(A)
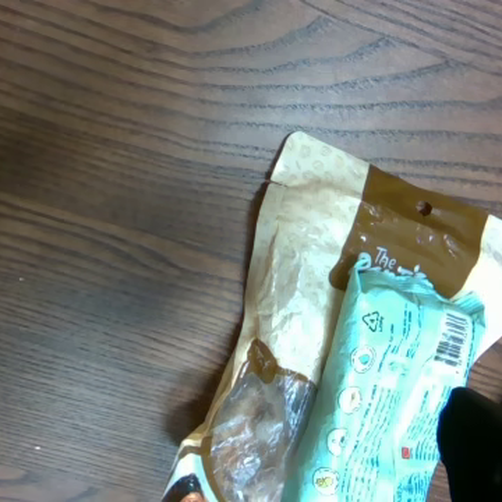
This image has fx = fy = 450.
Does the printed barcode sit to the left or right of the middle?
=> right
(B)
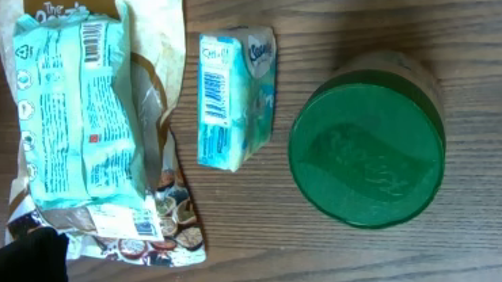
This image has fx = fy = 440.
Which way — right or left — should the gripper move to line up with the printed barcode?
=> left
